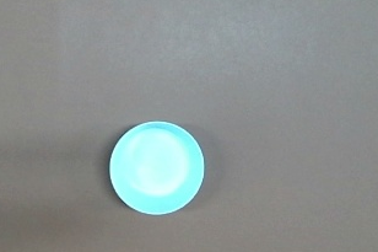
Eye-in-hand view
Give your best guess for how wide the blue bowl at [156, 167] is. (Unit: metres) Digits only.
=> 0.123
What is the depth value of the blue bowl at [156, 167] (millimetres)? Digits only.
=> 632
